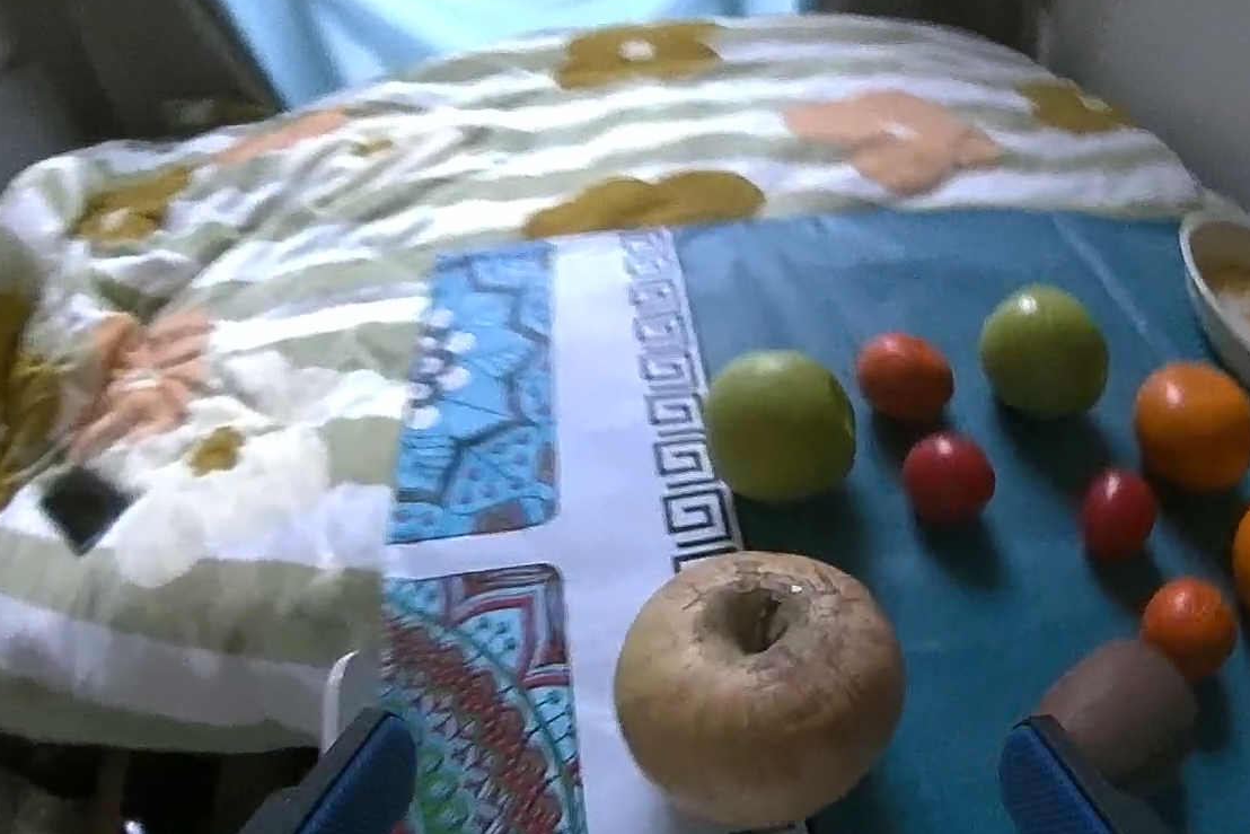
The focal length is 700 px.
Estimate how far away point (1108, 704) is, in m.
0.167
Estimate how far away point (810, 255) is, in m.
0.334
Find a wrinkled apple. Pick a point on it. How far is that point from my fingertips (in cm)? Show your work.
Where the fingertips would meet: at (713, 696), depth ~ 13.1 cm
Wrinkled apple: at (758, 692), depth ~ 14.7 cm
Forward = object depth - fingertip depth = 14.7 - 13.1 = 1.6 cm
Right of the fingertips ~ 1.0 cm
Down from the fingertips ~ 0.3 cm
Distance = sqrt(forward**2 + right**2 + down**2) = sqrt(1.6**2 + 1.0**2 + 0.3**2) = 1.9 cm
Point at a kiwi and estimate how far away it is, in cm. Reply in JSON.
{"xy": [1128, 714], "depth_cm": 16.4}
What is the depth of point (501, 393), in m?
0.279
